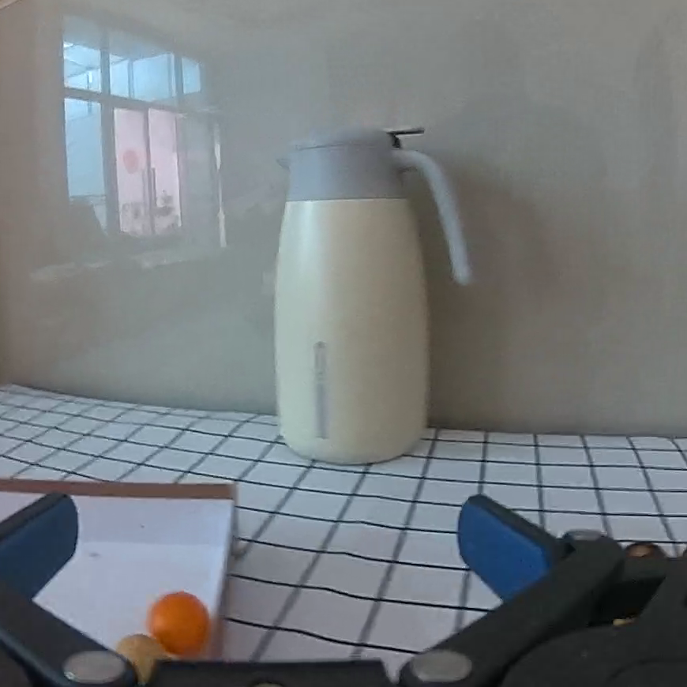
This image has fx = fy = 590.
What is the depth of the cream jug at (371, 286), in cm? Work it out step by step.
True size ≈ 27.1 cm
Edges: (371, 130), (371, 463)
Size in the image = 463 - 130 = 333 px
Depth = focal length * true size / size in the image = 590 * 27.1 / 333 = 48.0 cm
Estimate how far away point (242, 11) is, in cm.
54.7
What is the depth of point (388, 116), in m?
0.520
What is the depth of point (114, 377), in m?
0.706
